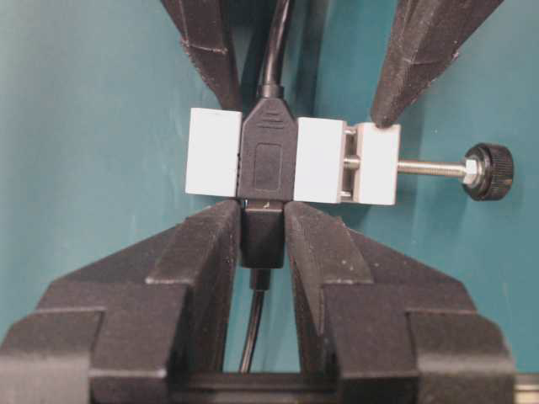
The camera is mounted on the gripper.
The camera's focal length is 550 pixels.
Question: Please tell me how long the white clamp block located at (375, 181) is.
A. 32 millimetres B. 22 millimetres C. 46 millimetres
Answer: B

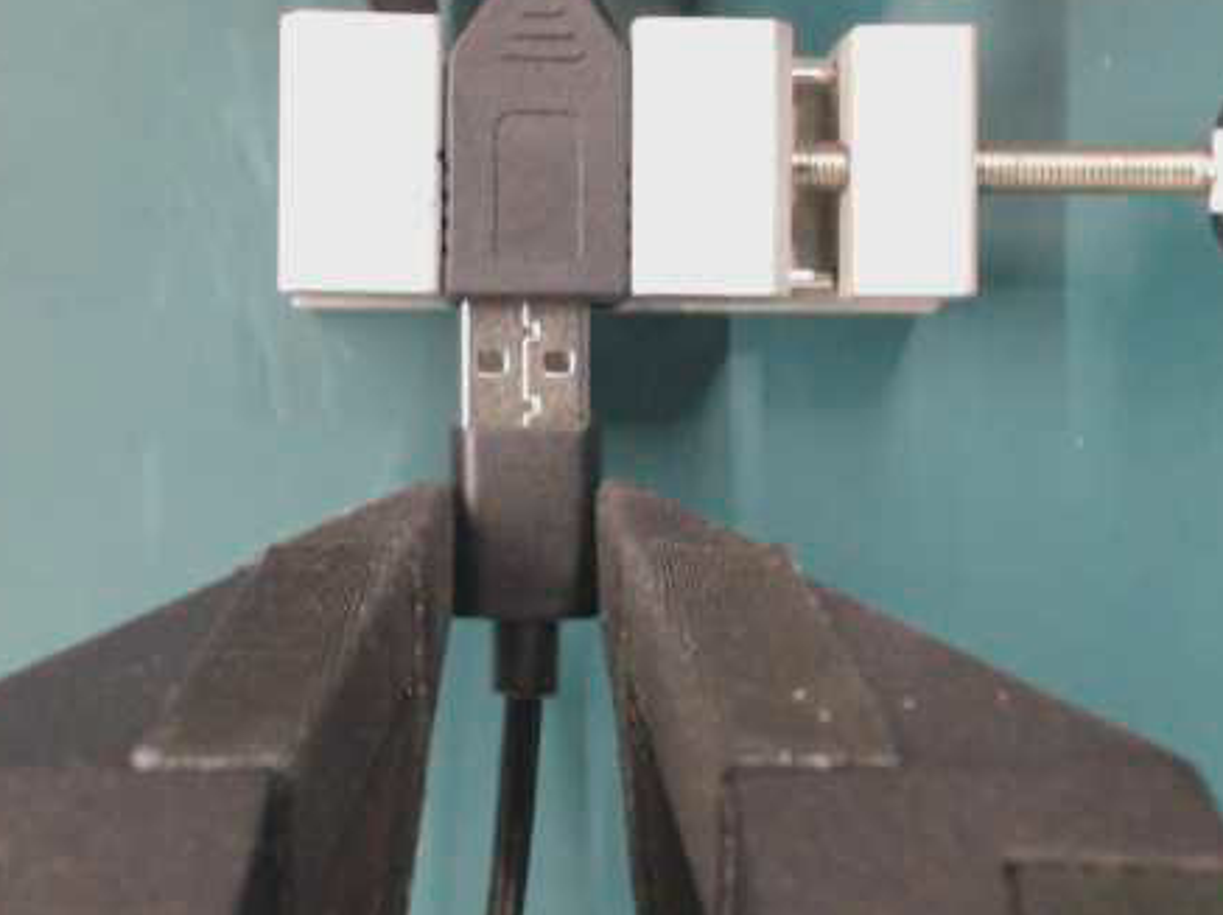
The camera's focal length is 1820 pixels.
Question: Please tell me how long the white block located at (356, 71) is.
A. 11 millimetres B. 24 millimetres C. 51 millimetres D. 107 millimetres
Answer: B

